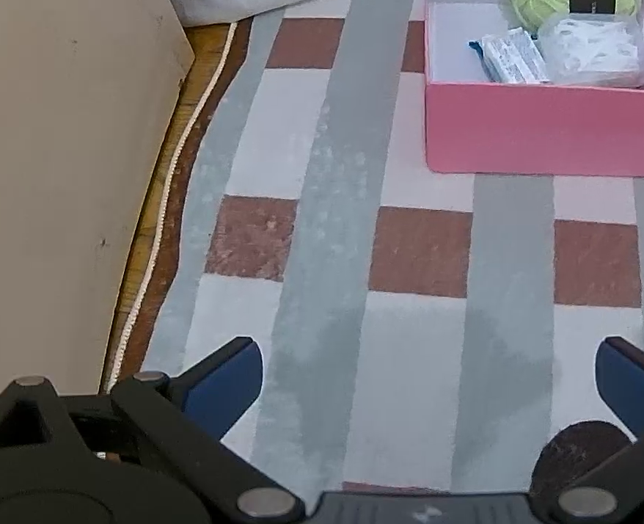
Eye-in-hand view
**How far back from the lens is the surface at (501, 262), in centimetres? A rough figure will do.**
38

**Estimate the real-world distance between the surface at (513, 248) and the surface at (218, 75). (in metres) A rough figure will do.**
0.31

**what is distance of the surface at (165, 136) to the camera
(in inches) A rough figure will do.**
19

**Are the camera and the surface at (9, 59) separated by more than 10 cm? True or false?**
True.

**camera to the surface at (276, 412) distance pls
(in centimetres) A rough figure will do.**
37

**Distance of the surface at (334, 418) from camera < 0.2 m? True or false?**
False.

